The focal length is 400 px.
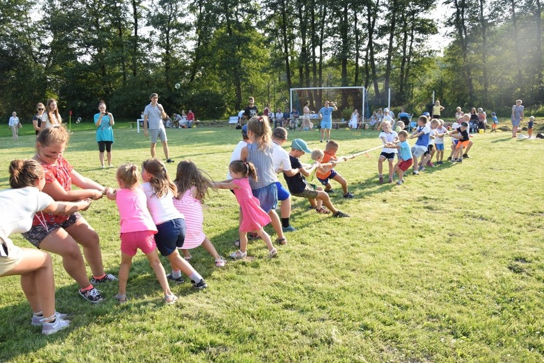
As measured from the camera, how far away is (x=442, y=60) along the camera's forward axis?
131 feet

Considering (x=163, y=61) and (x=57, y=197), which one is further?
(x=163, y=61)

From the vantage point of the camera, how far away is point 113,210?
22.1 feet

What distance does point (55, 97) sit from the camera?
4250cm

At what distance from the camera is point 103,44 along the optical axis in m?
41.1

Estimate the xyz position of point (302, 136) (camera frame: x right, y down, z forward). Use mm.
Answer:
(1679, -2457, 21422)

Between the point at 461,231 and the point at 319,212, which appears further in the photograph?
the point at 319,212

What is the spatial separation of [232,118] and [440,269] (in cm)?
2795

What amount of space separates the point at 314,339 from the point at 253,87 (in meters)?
43.7

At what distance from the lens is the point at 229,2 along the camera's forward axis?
39.3 meters

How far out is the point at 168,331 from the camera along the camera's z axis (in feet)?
10.6

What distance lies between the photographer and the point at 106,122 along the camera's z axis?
10.3m

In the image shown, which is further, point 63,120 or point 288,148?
point 63,120

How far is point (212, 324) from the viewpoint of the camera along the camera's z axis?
3355mm

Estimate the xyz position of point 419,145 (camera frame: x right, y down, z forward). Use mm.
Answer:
(3773, -913, 10086)

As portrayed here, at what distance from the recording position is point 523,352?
115 inches

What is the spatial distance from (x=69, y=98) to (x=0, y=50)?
26.5ft

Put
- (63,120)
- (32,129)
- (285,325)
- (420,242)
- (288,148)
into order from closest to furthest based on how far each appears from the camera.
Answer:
1. (285,325)
2. (420,242)
3. (288,148)
4. (32,129)
5. (63,120)

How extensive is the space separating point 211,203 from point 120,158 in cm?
673

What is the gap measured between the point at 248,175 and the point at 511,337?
3.00 metres

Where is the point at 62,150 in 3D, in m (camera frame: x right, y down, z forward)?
(-1.94, -0.29, 3.66)

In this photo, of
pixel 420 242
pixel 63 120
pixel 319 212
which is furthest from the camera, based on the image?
pixel 63 120

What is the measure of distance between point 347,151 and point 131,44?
33.8 m
